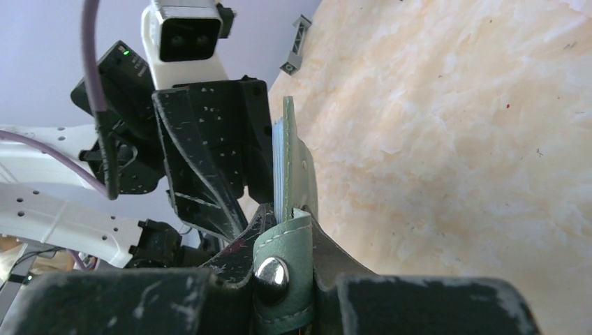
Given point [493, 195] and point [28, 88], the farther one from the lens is point [28, 88].
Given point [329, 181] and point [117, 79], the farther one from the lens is point [329, 181].
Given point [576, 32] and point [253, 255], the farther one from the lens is point [576, 32].
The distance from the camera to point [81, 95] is 26.7 cm.
